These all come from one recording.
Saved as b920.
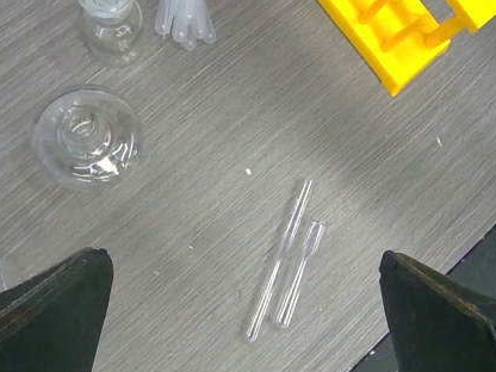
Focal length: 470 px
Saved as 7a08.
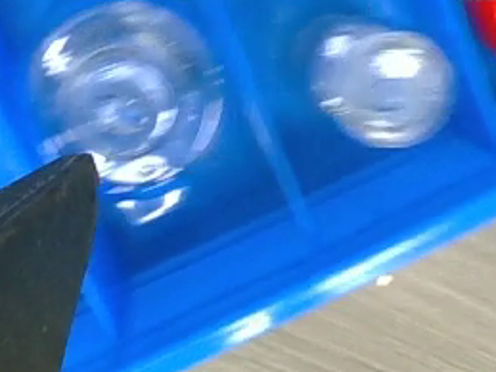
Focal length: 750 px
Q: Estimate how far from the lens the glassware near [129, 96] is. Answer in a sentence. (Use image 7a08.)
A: From where the picture was taken, the glassware near [129, 96] is about 9.8 inches away.
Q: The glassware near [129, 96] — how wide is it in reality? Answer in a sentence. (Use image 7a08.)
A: The physical width of the glassware near [129, 96] comes out to 2.3 inches.
